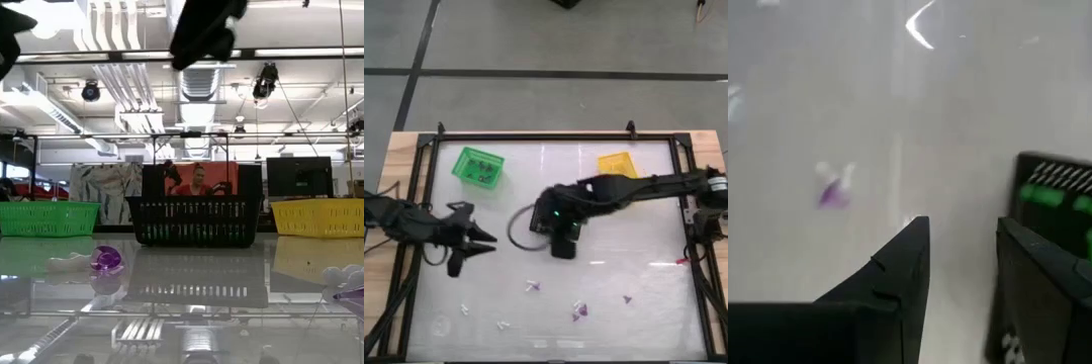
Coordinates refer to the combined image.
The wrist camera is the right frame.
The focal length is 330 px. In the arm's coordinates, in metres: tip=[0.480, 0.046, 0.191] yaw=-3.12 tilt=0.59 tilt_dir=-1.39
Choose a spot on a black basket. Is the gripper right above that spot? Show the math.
Black basket: at (1088, 232)
Where the gripper would land: (975, 247)
Error right in the picture ≈ 0.095 m
Error up in the picture ≈ 0.010 m
Picture right, in the arm's axes = (cos(yaw), sin(yaw)) = (cos(-3.12), sin(-3.12)) = (-1.000, -0.022)
Picture up, in the arm's axes = (-sin(yaw), cos(yaw)) = (0.022, -1.000)
Move = error right × picture right + error up × picture up = 0.095 × (-1.000, -0.022) + 0.010 × (0.022, -1.000) = (-0.095, -0.012) m
Target = tip + move = (0.480, 0.046) + (-0.095, -0.012) = (0.385, 0.034) m
Length of the move = √((-0.095)² + (-0.012)²) = 0.096 m
Lined up (within 0.02 m)? 0.096 ≥ 0.02, so no
